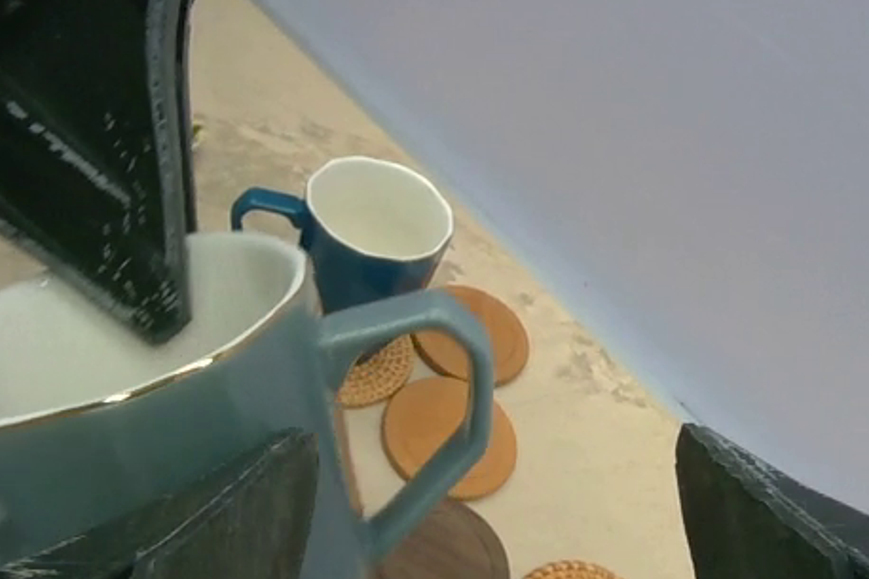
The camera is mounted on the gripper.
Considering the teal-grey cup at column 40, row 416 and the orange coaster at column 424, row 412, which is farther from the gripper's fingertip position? orange coaster
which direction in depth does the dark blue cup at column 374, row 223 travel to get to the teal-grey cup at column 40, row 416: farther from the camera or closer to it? closer
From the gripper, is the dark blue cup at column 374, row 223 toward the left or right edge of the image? left
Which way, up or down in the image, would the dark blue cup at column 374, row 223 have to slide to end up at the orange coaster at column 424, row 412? down
